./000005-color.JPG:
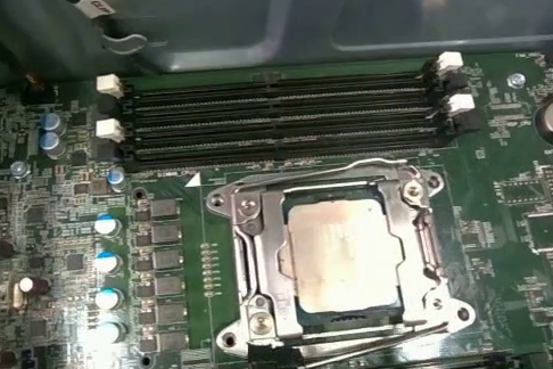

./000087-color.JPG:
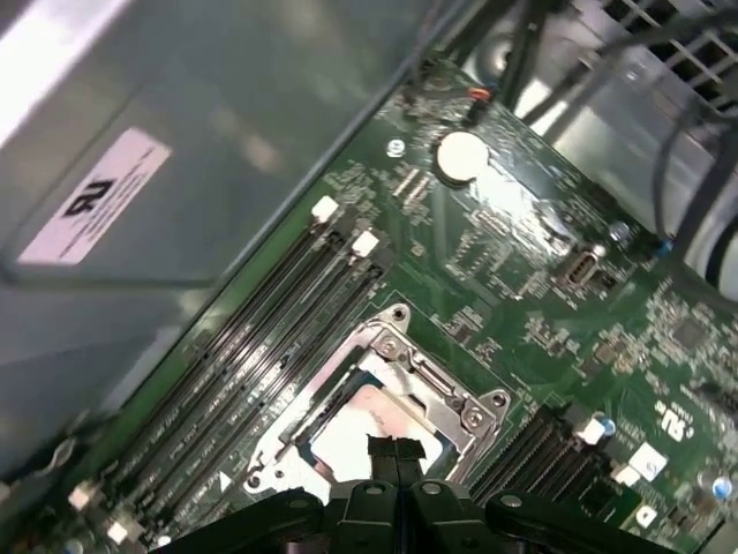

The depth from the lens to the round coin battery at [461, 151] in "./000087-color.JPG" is 18.8cm.
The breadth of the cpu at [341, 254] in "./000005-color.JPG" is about 4.5cm.
